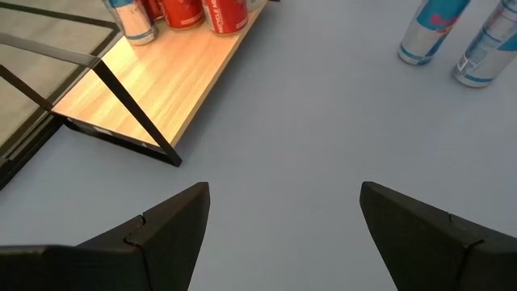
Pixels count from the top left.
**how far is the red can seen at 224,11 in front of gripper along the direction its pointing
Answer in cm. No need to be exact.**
32

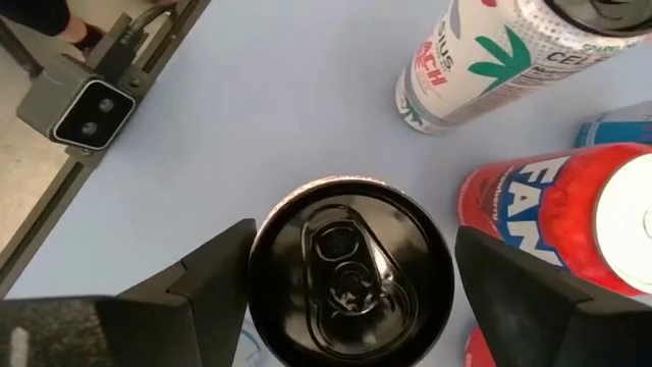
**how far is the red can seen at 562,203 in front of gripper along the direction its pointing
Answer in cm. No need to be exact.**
3

